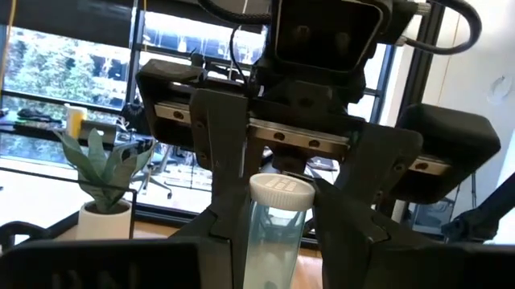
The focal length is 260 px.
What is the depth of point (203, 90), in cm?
12.3
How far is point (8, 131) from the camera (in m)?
1.59
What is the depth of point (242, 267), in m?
0.08
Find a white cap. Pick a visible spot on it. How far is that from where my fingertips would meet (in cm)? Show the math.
Where the fingertips would meet: pixel (284, 192), depth: about 11.0 cm
White cap: pixel (282, 192), depth: about 9.2 cm
Forward = object depth - fingertip depth = 9.2 - 11.0 = -1.8 cm
Right of the fingertips: about -0.2 cm
Down from the fingertips: about -0.3 cm
Total distance = sqrt(forward^2 + right^2 + down^2) = sqrt((-1.8)^2 + (-0.2)^2 + (-0.3)^2) = 1.8 cm
